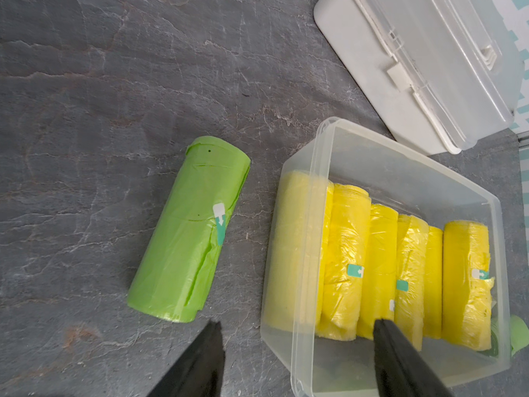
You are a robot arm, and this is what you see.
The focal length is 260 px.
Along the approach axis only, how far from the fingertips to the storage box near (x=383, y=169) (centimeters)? 20.6
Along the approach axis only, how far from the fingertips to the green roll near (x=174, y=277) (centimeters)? 6.7
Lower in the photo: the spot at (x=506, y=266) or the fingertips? the fingertips
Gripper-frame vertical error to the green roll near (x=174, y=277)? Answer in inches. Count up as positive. -1.5
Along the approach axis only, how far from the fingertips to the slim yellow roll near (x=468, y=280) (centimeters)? 16.7
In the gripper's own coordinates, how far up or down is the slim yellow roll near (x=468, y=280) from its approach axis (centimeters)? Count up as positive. -13.9
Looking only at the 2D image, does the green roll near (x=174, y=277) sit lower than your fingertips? no
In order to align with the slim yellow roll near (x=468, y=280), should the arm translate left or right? right
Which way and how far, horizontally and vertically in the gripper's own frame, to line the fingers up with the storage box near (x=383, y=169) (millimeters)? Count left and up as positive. -98, -22
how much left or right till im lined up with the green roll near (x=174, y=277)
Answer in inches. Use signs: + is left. 3.2
